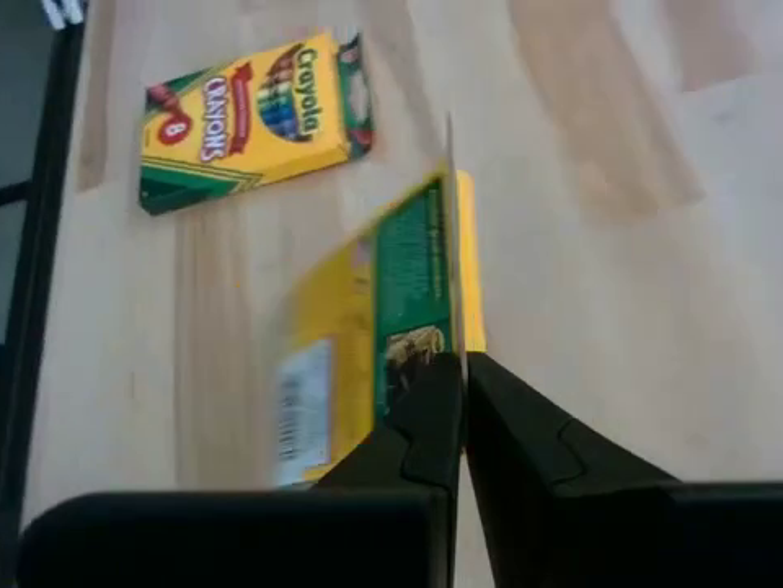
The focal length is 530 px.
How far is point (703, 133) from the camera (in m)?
0.200
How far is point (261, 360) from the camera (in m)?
0.202
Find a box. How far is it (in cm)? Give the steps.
Position in the image: (261, 120)
Endpoints: (143, 153), (367, 88)
Span in the image = √((367 − 143)² + (153 − 88)²) = 233 px
Real span ≈ 10.8 cm
Distance from the camera = focal length × real span ÷ span in the image = 530 × 10.8 ÷ 233 = 24.6 cm
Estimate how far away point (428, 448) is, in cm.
6.8
